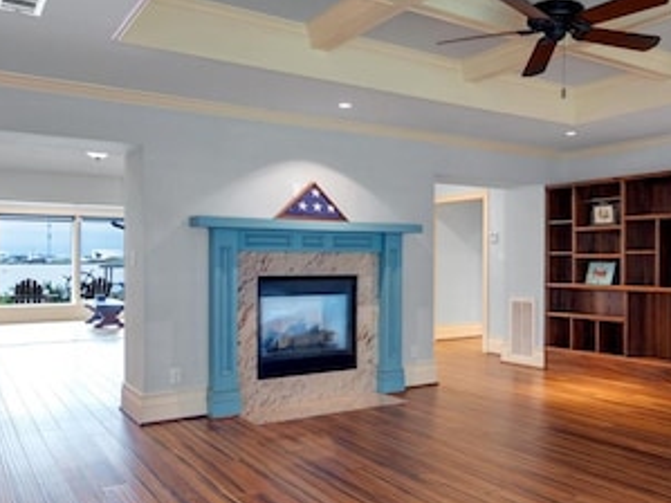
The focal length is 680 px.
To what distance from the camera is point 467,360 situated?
27.6 feet

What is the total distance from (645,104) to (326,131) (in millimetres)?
2809

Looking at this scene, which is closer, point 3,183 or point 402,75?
point 402,75

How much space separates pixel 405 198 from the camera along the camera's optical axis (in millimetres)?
6705

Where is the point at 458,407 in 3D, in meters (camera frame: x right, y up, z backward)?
(1.09, -1.35, -5.76)

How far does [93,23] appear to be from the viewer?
13.1 ft

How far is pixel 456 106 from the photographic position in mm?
5577

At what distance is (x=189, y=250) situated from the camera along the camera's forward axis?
18.9ft

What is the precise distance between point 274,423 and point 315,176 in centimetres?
220

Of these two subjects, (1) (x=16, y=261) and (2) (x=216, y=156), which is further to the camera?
(1) (x=16, y=261)

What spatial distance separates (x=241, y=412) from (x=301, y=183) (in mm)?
2036

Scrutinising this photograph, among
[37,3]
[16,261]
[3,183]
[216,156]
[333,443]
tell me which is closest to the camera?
[37,3]

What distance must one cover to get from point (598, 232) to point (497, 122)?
2.18 m

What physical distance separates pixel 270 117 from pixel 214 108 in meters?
0.48

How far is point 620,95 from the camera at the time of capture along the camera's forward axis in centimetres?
559

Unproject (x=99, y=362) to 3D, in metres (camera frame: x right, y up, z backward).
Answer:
(-2.81, -1.37, -8.90)

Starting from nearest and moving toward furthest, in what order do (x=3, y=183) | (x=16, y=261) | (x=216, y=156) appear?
(x=216, y=156) → (x=3, y=183) → (x=16, y=261)

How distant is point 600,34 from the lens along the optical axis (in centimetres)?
373

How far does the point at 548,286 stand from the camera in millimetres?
7662

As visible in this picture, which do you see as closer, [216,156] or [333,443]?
[333,443]

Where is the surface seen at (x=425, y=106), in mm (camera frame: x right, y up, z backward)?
(774, 1209, -5637)

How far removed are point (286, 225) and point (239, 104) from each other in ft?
3.48

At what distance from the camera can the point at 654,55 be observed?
4795 millimetres
